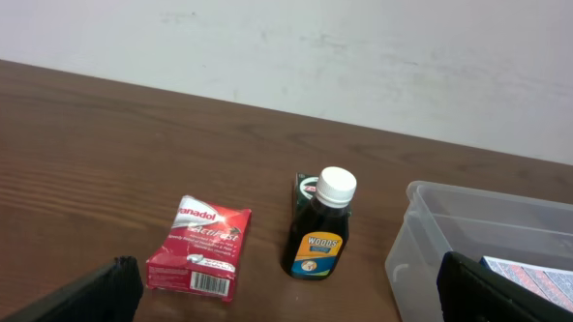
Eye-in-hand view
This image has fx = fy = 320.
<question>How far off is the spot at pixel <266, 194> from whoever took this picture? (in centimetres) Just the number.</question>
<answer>39.2</answer>
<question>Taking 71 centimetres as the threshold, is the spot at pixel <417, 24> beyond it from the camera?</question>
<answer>No</answer>
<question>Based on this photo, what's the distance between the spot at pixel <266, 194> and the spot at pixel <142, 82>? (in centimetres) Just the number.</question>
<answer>35.9</answer>
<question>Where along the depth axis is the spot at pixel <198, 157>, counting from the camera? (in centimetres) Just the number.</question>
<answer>43.0</answer>
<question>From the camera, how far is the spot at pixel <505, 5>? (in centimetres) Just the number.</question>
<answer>50.5</answer>
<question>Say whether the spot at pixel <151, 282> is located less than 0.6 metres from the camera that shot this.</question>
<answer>Yes</answer>
